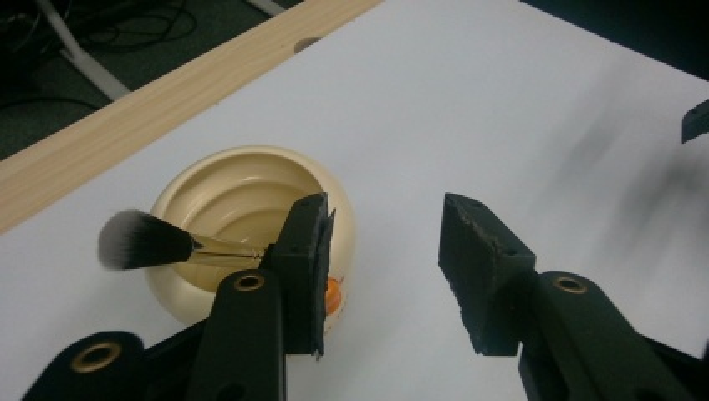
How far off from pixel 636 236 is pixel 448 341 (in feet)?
0.609

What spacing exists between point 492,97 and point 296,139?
204 mm

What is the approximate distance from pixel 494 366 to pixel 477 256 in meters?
0.191

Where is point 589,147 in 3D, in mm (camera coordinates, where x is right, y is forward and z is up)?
(222, 341, 50)

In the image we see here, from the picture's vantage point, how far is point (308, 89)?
362 millimetres

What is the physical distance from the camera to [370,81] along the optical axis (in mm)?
374

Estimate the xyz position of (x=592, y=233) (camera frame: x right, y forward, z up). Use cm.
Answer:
(19.3, 29.3, -2.6)

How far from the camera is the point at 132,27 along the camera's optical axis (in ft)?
4.675

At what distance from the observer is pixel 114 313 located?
0.239 meters

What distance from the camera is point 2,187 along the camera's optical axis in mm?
310

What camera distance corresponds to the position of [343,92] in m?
0.362

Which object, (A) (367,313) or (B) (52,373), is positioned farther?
(A) (367,313)

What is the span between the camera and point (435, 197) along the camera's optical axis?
0.302 m

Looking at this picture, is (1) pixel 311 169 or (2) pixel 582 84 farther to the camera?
(2) pixel 582 84

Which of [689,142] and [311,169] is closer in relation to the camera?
[311,169]

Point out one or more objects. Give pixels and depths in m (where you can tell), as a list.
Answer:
- brush (144, 243): 0.136 m
- cream pot (253, 243)

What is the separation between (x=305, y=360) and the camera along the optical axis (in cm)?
23.1

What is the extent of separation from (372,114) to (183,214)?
211 mm
